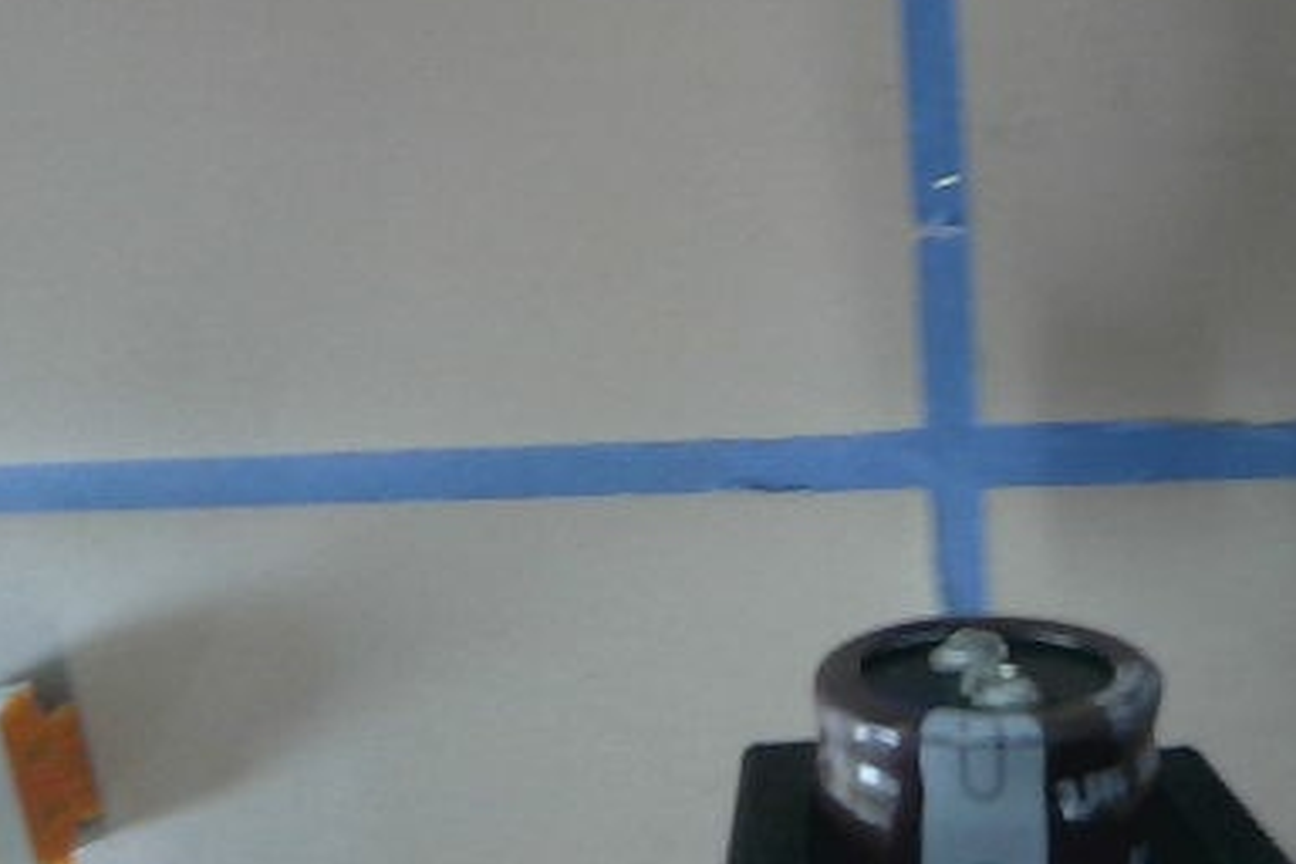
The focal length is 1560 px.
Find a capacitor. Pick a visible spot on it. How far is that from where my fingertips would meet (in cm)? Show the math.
Where the fingertips would meet: pixel (977, 839), depth: about 16.0 cm
Capacitor: pixel (987, 744), depth: about 12.3 cm
Forward = object depth - fingertip depth = 12.3 - 16.0 = -3.7 cm
Right of the fingertips: about -0.2 cm
Down from the fingertips: about -2.1 cm
Total distance = sqrt(forward^2 + right^2 + down^2) = sqrt((-3.7)^2 + (-0.2)^2 + (-2.1)^2) = 4.3 cm
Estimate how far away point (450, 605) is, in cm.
29.8
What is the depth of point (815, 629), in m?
0.282
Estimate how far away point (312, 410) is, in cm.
30.2
